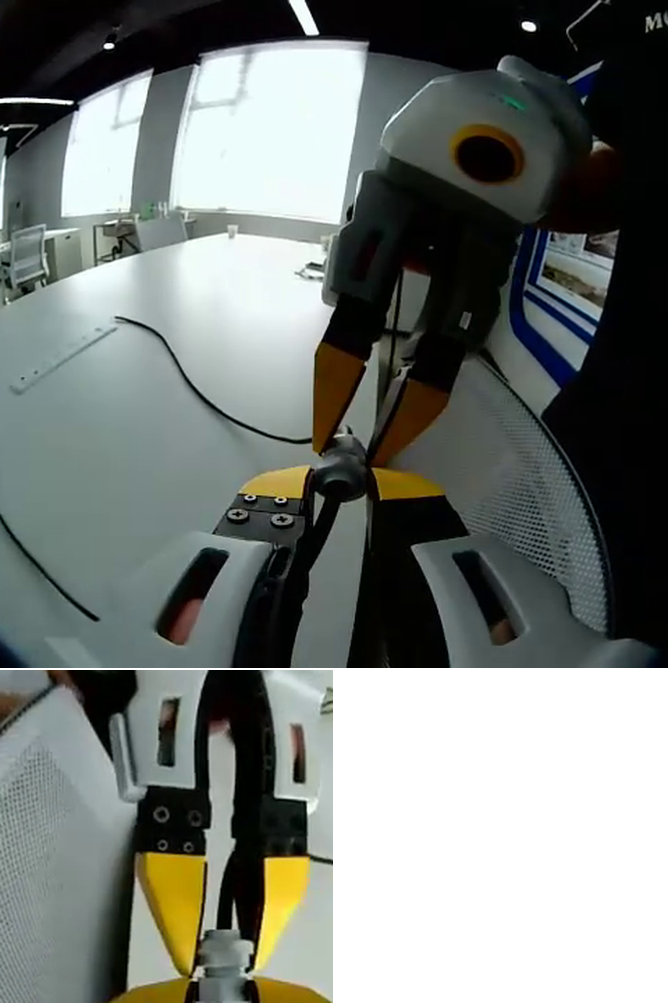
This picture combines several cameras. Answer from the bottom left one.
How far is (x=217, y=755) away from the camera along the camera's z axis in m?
0.415

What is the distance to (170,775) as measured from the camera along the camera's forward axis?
4.59 inches

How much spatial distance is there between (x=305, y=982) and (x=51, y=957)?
0.224m

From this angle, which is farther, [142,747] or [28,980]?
[28,980]

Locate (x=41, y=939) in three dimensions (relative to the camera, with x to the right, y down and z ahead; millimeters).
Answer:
(-98, 80, 247)

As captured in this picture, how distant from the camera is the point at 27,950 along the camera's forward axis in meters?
0.231

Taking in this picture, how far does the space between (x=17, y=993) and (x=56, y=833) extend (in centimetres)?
12.8

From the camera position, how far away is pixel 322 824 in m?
0.377

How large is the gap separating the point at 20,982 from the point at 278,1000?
197 millimetres

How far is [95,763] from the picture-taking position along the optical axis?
0.979 feet

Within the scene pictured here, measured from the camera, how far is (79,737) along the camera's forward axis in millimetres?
271

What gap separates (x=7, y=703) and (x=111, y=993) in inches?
22.92

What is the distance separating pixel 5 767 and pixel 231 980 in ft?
0.628

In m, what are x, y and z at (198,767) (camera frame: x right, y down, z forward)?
(0.011, -0.025, 0.122)

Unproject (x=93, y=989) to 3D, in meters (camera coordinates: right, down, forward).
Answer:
(-0.066, 0.133, 0.277)

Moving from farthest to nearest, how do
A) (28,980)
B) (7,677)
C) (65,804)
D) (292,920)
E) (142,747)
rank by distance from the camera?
(7,677) > (292,920) > (65,804) > (28,980) > (142,747)

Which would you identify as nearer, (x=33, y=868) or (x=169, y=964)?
(x=33, y=868)

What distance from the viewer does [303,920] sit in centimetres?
31.5

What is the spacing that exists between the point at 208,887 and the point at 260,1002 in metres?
0.238

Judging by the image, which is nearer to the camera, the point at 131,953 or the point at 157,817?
the point at 157,817

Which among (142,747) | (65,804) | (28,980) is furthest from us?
(65,804)

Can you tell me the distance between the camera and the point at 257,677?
0.422 ft

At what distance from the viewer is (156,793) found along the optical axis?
116 millimetres
